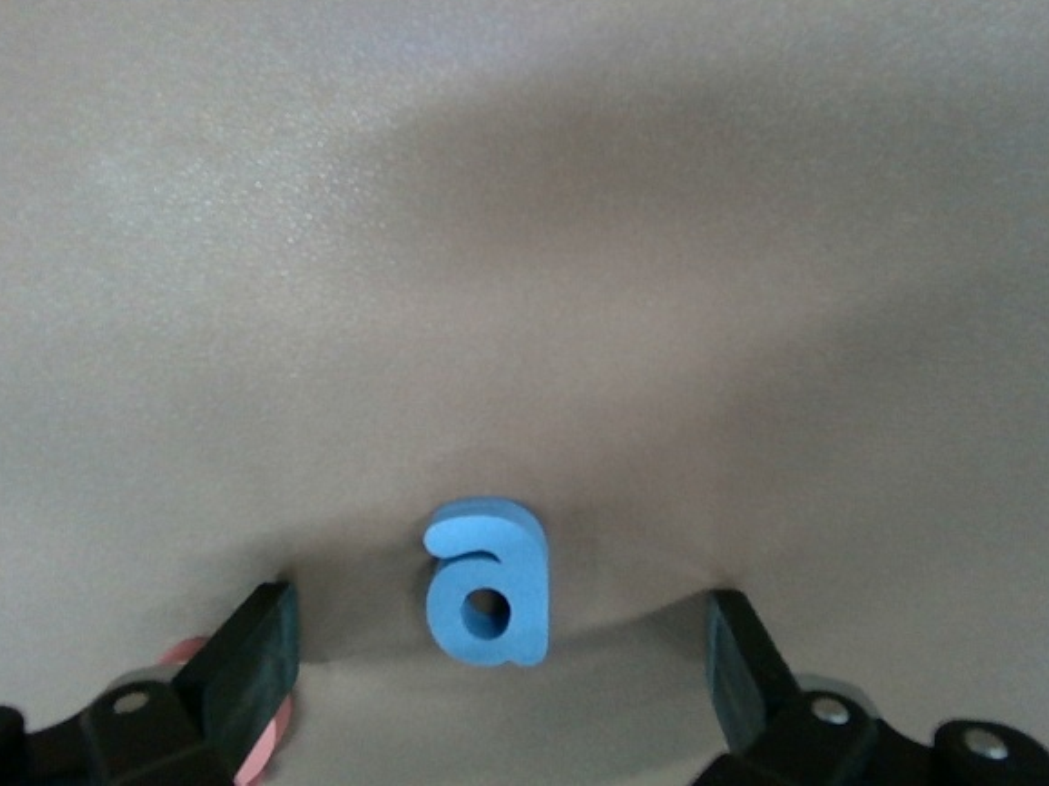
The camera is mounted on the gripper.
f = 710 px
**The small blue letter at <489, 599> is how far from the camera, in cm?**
Its depth is about 14.4cm.

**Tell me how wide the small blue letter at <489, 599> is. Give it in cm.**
Looks like 2.2cm.

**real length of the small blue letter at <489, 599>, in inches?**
1.4in.

